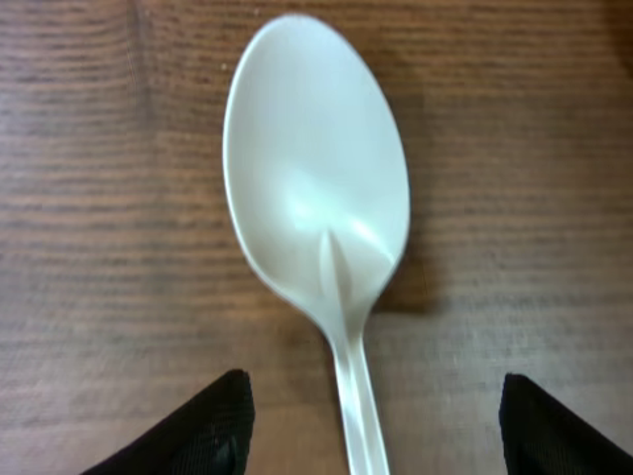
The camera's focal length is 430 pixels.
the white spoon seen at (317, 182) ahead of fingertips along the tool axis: 1.2 cm.
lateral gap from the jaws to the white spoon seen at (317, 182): 1.2 cm left.
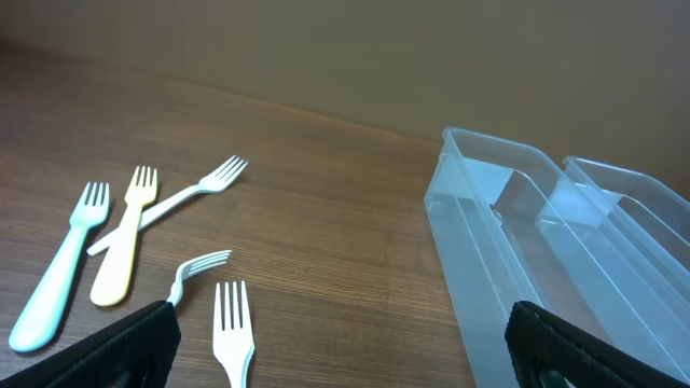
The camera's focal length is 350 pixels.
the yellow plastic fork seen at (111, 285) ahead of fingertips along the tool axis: 12.4 cm.
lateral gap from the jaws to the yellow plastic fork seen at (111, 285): 16.8 cm left.
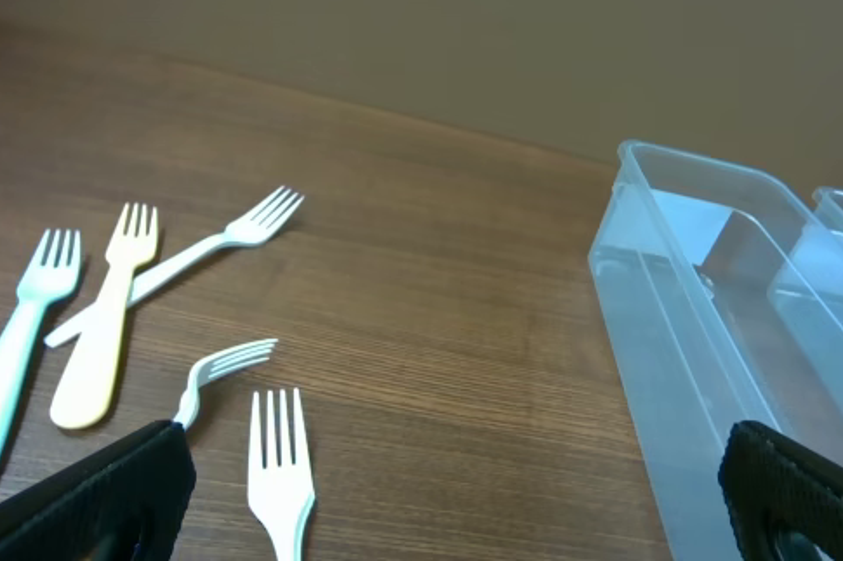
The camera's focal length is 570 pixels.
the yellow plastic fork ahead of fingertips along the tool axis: 12.4 cm.
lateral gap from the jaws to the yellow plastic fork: 16.8 cm left.
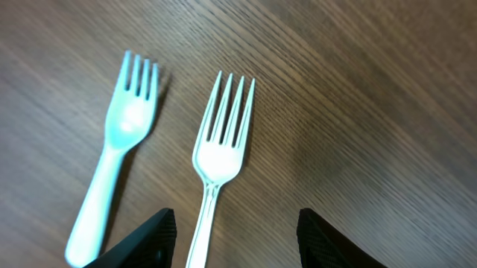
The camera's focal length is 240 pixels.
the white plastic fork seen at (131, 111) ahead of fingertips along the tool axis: 5.7 cm.
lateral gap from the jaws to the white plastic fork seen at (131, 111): 6.0 cm left.
